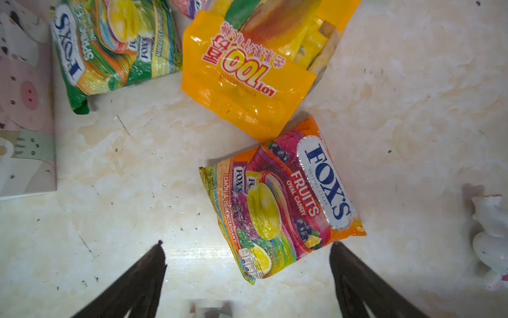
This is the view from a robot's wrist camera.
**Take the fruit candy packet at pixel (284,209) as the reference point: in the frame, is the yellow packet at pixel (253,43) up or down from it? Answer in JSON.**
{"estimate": "up"}

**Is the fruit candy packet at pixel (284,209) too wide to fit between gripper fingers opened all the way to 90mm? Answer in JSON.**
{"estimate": true}

